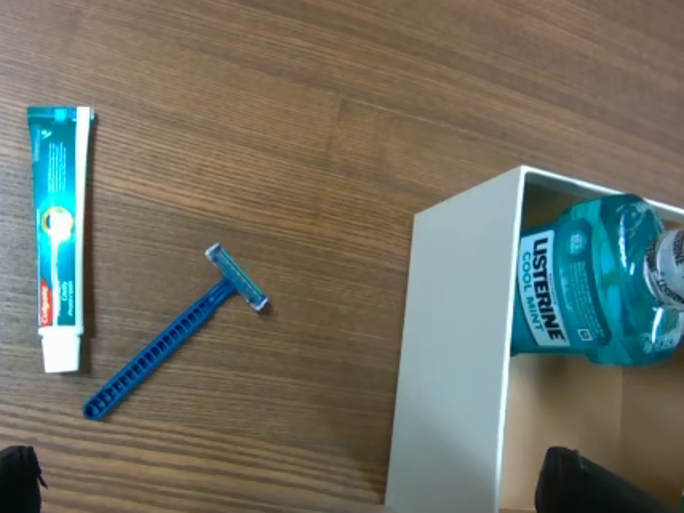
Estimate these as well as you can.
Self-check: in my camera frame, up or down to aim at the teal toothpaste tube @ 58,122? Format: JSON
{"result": "up"}
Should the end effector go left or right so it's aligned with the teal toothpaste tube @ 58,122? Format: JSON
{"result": "left"}
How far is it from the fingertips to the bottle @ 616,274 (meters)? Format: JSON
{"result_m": 0.189}
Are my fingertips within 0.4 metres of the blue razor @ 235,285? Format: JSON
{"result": true}
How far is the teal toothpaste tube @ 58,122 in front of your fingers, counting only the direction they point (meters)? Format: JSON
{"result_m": 0.217}
